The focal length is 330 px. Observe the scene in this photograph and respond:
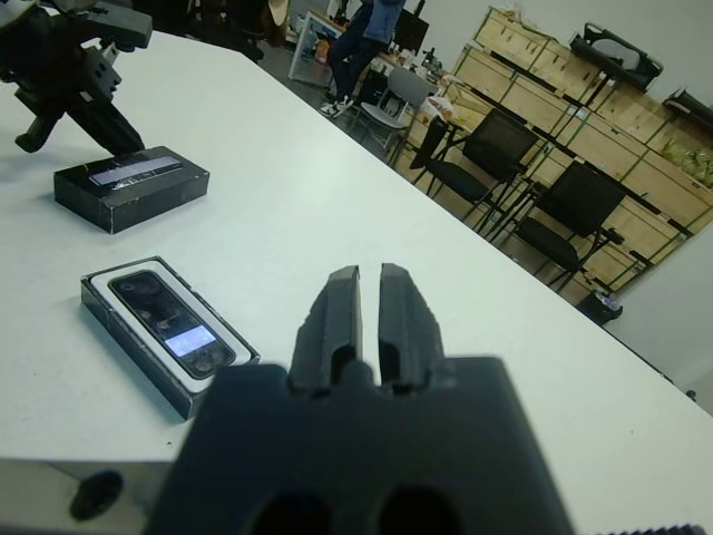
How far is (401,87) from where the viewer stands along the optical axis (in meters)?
2.77

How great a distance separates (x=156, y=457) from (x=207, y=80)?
0.64 metres

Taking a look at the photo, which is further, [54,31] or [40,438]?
[54,31]

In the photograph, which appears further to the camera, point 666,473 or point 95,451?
point 666,473

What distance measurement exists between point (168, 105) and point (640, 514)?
70.9cm

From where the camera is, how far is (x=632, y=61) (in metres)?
2.04

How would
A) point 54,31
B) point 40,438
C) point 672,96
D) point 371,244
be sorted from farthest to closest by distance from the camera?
1. point 672,96
2. point 371,244
3. point 54,31
4. point 40,438

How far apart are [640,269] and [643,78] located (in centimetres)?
124.0

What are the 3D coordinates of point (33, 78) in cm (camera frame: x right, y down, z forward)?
(-24.5, -15.2, 22.9)

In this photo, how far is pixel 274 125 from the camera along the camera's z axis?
1.864 feet

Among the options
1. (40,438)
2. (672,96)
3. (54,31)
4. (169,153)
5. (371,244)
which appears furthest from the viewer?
(672,96)

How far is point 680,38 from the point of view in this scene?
2020 millimetres

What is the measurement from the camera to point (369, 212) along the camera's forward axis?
491 mm

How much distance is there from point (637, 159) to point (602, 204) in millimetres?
423

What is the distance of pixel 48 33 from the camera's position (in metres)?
0.22

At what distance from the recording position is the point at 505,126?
2404 mm

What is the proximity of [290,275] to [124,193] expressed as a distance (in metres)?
0.14

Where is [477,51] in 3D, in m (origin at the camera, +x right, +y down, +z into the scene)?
(0.915, -1.956, 2.744)

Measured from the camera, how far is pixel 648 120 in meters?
2.15

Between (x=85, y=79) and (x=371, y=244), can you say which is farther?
(x=371, y=244)

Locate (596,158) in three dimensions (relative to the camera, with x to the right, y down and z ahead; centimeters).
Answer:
(164.8, -91.7, 236.7)

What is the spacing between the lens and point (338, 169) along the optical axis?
0.56m

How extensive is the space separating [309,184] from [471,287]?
27.1 cm
